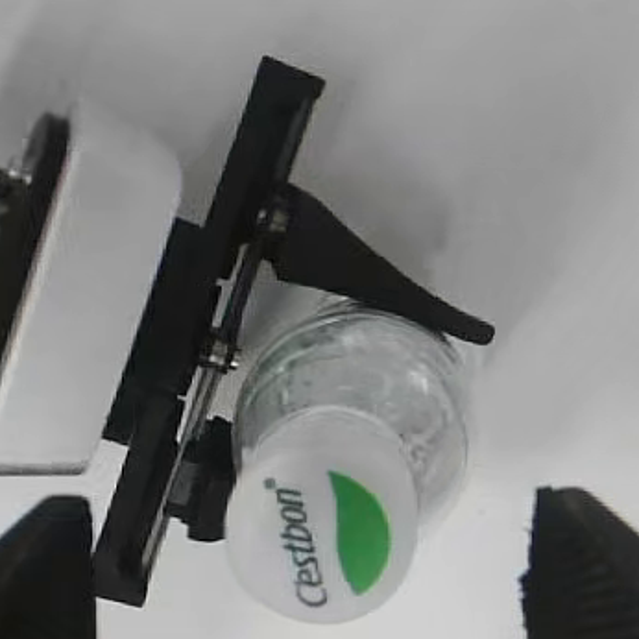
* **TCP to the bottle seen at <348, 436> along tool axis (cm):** 3.5
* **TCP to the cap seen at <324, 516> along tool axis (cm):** 2.5
